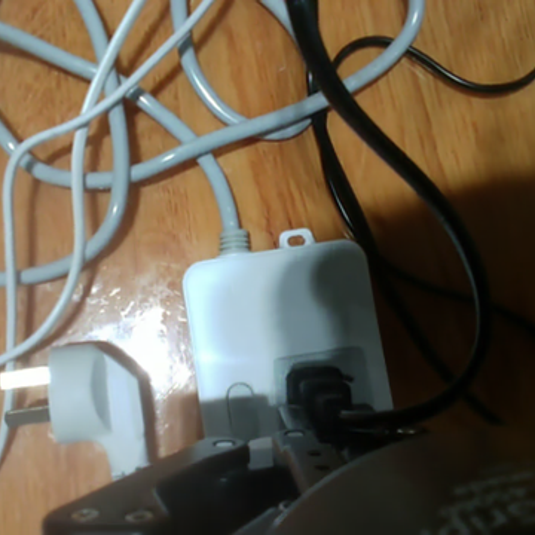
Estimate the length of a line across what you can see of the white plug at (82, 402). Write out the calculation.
Real size ≈ 3.5 cm
Endpoints: (63, 441), (107, 354)
Size in pixels = √((107 − 63)² + (441 − 354)²) = 97 px
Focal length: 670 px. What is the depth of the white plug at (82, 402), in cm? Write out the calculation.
Depth = focal length × real size / size in pixels = 670 × 3.5 / 97 = 24.2 cm
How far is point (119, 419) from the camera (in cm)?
24.8
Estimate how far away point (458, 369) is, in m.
0.275
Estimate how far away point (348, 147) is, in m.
0.283
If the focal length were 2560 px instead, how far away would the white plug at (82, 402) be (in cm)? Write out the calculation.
Depth = focal length × real size / size in pixels = 2560 × 3.5 / 97 = 92.4 cm
